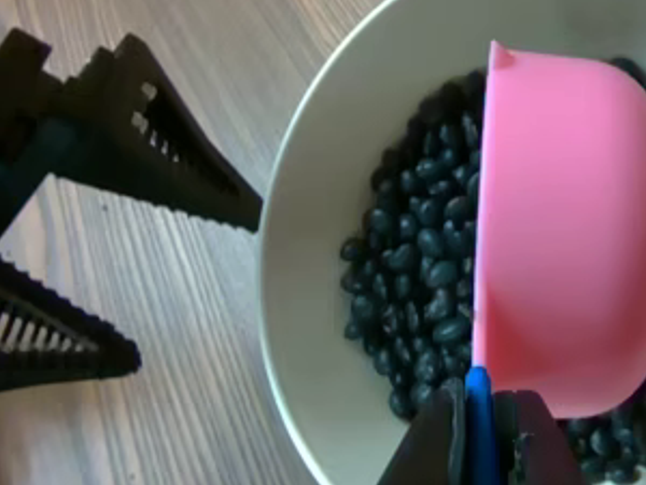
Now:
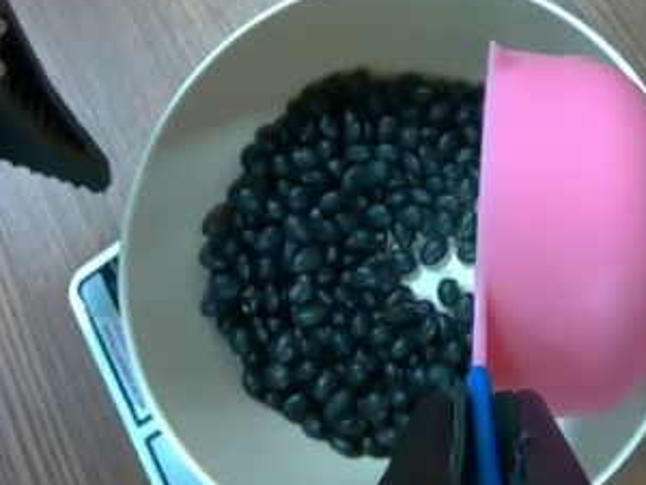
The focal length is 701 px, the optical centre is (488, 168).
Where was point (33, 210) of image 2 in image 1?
[246, 267]
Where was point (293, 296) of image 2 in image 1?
[432, 312]
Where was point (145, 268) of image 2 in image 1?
[280, 296]
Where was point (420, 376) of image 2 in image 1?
hidden
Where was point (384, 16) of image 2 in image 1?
[475, 7]
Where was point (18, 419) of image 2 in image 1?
[248, 460]
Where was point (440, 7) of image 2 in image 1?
out of view
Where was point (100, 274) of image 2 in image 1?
hidden
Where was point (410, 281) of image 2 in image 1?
hidden
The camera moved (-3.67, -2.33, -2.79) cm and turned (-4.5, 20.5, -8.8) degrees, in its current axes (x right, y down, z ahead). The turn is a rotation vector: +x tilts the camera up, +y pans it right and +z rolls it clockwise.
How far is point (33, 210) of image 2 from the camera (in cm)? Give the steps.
Same point in image 1: (246, 267)
Lens distortion: small
Without the rotation = (246, 267) rotated by (4.5, -20.5, 8.8) degrees = (-99, 158)
Parallax in x = -99 - 33 = -132 px
Pixels from centre = -99 - 488 = -587 px
Depth = (focal length * move right - pixels from centre * move ahead) / parallax = (701 * (-3.67) - (-587) * (-2.79)) / (-132) = (-2572.67 - 1637.73) / (-132) = -4210.4 / (-132) = 31.9 cm
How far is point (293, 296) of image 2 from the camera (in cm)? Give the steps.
Same point in image 1: (432, 312)
Lens distortion: small
Without the rotation = (432, 312) rotated by (4.5, -20.5, 8.8) degrees = (143, 235)
Parallax in x = 143 - 293 = -150 px
Pixels from centre = 143 - 488 = -345 px
Depth = (focal length * move right - pixels from centre * move ahead) / parallax = (701 * (-3.67) - (-345) * (-2.79)) / (-150) = (-2572.67 - 962.55) / (-150) = -3535.22 / (-150) = 23.6 cm
